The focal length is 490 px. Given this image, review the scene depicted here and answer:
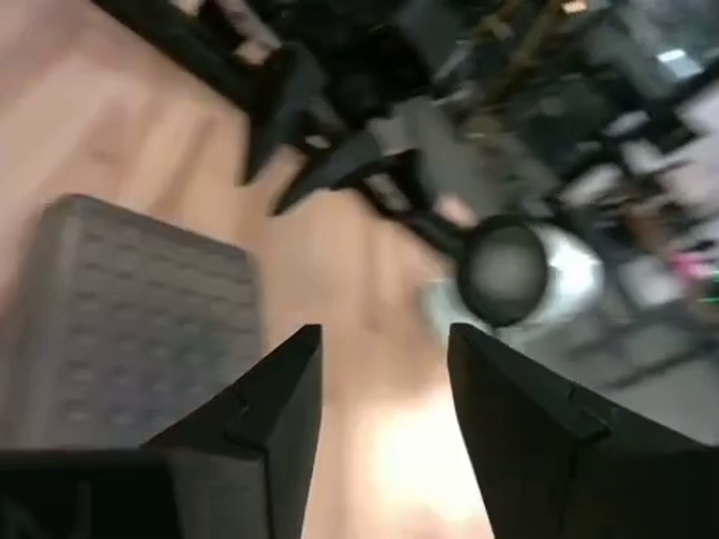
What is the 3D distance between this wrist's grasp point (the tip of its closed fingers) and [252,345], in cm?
18.2

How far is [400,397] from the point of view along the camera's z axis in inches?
17.63

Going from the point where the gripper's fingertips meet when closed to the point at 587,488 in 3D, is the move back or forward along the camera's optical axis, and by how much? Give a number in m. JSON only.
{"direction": "back", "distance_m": 0.050}

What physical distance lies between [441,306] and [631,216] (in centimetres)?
325.9

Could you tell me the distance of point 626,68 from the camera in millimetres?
3776

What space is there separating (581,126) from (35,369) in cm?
441.9

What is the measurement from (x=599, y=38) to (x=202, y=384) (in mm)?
4414

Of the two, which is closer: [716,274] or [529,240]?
[529,240]

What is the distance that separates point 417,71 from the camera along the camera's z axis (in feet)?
0.92

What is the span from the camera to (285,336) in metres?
0.39

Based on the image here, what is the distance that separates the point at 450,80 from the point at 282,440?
10.08 inches

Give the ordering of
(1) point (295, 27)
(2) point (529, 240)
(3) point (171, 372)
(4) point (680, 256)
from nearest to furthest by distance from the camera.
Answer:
(3) point (171, 372) < (1) point (295, 27) < (2) point (529, 240) < (4) point (680, 256)

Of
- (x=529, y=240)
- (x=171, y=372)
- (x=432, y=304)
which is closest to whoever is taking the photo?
(x=171, y=372)

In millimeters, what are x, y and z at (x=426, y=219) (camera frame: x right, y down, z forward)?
(89, -68, 657)

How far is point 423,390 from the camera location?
0.48m

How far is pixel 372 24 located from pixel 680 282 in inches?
136.05

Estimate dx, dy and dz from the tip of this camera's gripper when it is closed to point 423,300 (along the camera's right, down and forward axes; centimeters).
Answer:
(6.5, 1.8, 46.2)

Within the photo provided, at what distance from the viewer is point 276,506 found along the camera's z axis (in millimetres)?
63

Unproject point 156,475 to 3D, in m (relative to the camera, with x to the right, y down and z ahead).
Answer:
(-0.014, 0.014, 0.034)

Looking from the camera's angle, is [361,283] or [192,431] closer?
[192,431]

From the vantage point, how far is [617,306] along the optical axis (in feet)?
10.69

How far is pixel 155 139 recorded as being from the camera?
41.1 centimetres

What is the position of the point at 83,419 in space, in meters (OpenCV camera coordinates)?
(-0.112, 0.061, 0.194)

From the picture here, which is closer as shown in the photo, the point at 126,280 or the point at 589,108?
the point at 126,280

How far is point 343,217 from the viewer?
556mm

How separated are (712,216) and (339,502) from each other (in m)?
4.42

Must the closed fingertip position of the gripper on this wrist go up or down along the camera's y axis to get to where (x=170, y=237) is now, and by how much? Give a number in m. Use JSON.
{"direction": "up", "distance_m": 0.036}
